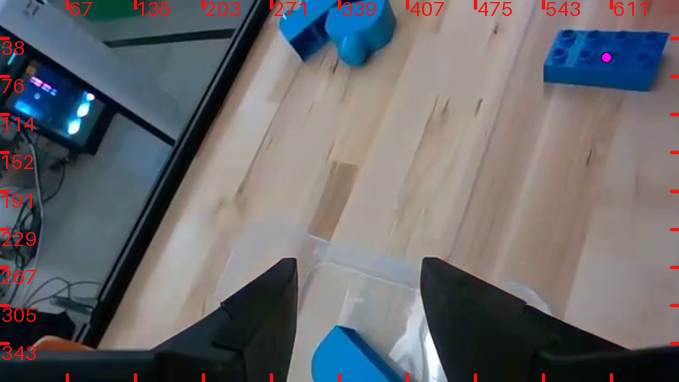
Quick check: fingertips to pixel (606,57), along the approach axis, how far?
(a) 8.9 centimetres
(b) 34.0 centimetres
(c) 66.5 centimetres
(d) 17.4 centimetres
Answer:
(d) 17.4 centimetres
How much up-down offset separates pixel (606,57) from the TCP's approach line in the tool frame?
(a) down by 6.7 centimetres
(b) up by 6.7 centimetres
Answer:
(b) up by 6.7 centimetres
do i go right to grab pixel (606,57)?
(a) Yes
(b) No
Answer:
(a) Yes
